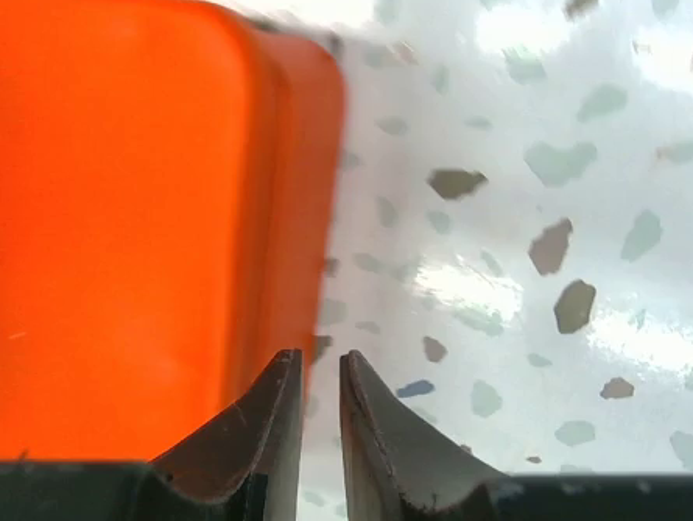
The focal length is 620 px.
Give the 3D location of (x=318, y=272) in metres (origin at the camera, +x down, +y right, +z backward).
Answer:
(0.005, -0.011, -0.242)

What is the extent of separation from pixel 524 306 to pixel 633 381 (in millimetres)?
46

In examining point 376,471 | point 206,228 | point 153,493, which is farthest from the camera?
point 206,228

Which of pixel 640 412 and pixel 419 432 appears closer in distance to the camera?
pixel 419 432

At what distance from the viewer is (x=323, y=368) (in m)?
0.259

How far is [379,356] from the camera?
24.9 cm

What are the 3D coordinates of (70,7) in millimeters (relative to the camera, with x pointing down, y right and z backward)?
(-71, -78, -171)

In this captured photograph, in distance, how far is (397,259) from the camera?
0.773 ft

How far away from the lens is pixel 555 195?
21.1cm

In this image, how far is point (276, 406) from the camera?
0.102 metres

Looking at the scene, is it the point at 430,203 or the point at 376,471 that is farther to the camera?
the point at 430,203

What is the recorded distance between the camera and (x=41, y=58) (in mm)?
177

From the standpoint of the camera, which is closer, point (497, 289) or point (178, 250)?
point (178, 250)

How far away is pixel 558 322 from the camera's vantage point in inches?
8.72

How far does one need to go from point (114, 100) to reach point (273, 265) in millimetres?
67

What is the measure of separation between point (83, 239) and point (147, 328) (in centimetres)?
3.4

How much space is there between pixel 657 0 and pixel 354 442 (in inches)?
6.61

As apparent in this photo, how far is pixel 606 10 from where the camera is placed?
0.192 metres

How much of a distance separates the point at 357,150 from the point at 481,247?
0.058m

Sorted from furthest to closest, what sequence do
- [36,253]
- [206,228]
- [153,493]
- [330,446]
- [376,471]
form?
[330,446] → [36,253] → [206,228] → [376,471] → [153,493]

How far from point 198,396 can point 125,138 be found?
8.0cm

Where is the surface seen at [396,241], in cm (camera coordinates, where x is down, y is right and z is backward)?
(-0.7, 1.9, -23.3)

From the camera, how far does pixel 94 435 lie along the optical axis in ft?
0.680
